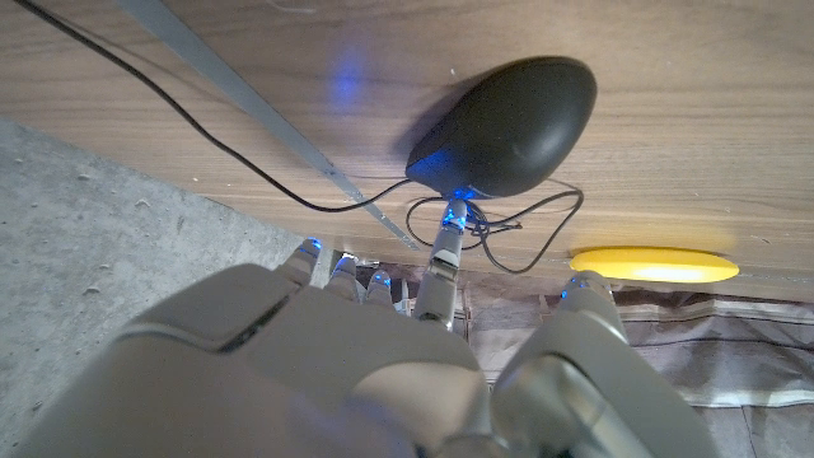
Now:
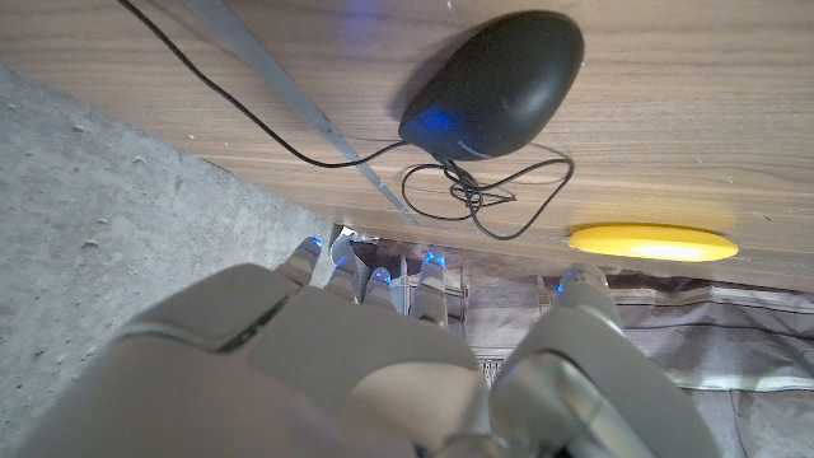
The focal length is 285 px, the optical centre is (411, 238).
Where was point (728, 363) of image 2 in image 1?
[737, 378]
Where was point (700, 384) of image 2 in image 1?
[710, 402]
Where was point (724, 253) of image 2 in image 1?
[726, 274]
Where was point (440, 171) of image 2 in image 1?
[445, 203]
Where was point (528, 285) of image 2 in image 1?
[531, 305]
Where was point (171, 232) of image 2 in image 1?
[172, 271]
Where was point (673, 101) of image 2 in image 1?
[669, 146]
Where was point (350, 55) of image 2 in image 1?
[355, 112]
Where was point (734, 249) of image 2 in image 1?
[735, 270]
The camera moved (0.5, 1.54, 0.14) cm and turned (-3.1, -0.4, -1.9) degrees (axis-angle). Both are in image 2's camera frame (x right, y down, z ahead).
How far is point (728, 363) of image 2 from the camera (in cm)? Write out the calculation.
Same point in image 1: (737, 378)
Lens distortion: small, but non-square pixels can throw off triangulation
Depth ~ 58.8 cm
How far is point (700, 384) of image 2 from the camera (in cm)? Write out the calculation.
Same point in image 1: (710, 402)
Lens distortion: small, but non-square pixels can throw off triangulation
Depth ~ 58.0 cm
